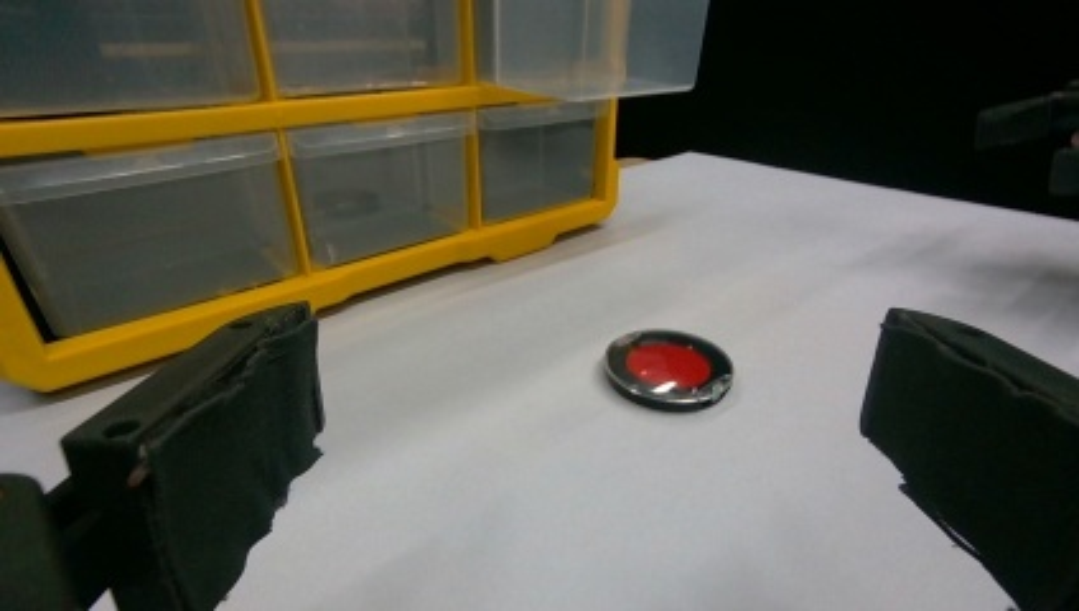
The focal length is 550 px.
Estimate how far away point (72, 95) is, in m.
0.232
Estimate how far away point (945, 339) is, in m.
0.078
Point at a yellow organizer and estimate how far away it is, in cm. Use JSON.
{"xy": [47, 362], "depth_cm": 24.6}
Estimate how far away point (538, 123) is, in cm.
38.4
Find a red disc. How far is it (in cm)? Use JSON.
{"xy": [660, 362], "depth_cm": 27.1}
